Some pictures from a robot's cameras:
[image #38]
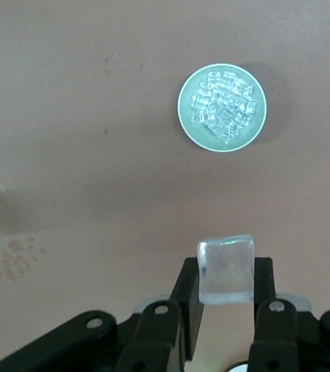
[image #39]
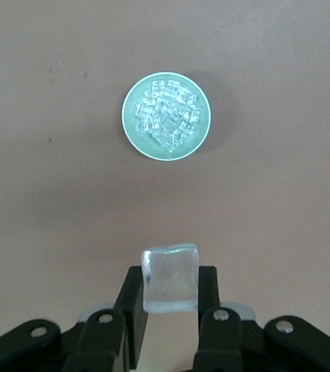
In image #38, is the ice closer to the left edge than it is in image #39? no
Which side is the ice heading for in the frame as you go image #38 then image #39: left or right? left
